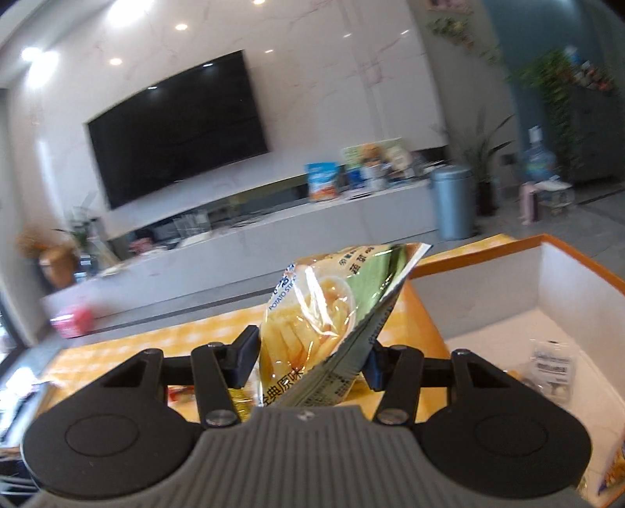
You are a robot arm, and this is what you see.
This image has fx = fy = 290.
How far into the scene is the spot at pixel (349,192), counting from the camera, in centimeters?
Close to 177.8 cm.
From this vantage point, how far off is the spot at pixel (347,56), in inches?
Its depth is about 60.3 in.
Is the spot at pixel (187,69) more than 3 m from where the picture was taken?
No.
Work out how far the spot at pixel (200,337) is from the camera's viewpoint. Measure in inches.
20.2 in, roughly.
